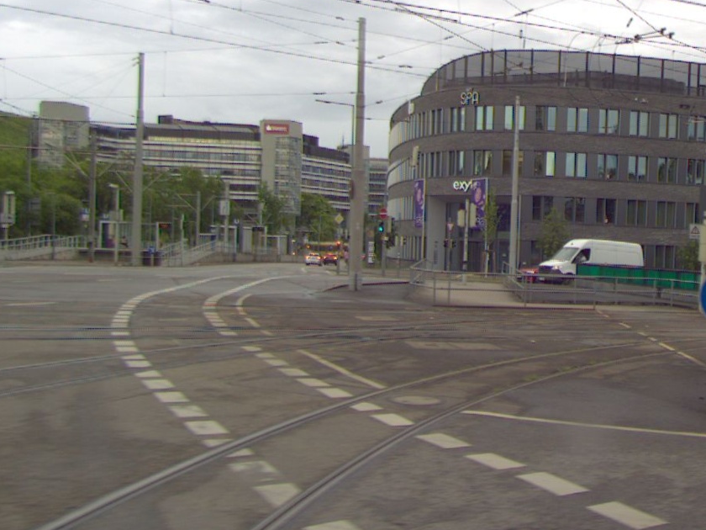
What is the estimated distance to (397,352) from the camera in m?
10.0

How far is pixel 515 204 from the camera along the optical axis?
58.0 meters

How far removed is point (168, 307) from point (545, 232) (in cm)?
5745

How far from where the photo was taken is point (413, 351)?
10198 millimetres

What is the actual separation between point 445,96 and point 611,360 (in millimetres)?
63963

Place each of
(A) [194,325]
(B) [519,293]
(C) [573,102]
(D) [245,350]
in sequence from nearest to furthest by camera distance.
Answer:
(D) [245,350], (A) [194,325], (B) [519,293], (C) [573,102]

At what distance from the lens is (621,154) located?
67202 millimetres

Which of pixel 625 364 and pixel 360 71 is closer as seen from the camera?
pixel 625 364

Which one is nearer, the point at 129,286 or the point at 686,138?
the point at 129,286

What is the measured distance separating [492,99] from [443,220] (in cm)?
1179

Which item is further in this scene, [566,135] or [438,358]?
[566,135]

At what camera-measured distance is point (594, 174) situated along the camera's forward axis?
67.3m

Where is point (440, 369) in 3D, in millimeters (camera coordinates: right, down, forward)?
(923, 1048, 8623)

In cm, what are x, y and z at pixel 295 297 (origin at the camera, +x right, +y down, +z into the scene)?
(-120, 68, 1887)

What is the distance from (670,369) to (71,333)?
275 inches

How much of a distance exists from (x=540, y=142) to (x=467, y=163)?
6.57 m

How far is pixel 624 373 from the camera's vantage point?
30.3 feet

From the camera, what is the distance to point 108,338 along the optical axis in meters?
9.08

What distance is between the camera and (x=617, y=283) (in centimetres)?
3251

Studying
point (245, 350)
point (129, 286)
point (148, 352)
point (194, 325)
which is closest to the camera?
point (148, 352)

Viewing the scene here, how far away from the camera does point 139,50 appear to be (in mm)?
46171

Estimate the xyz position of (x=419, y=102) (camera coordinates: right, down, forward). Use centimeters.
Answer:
(631, -1451, 7684)

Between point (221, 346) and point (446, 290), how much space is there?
17.8 metres
